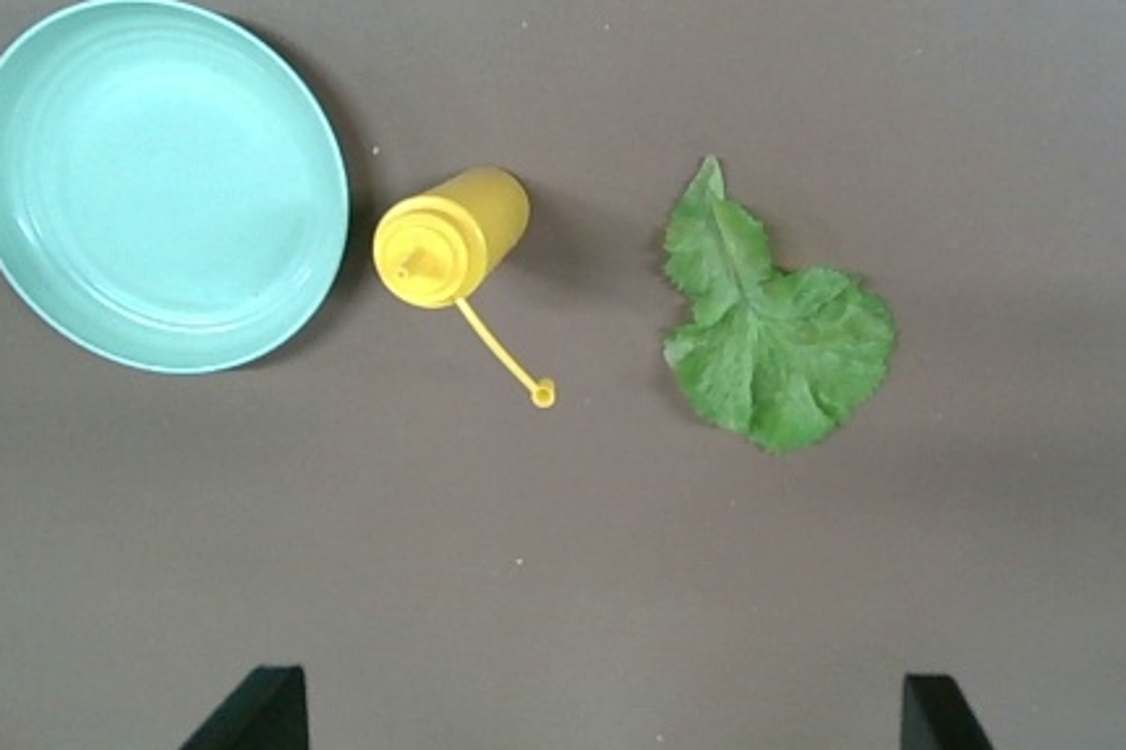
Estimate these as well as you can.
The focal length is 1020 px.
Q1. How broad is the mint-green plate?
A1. 7.9 in

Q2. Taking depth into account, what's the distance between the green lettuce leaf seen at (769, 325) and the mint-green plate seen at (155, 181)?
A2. 13.5 in

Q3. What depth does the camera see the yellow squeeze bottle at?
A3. 16.1 in

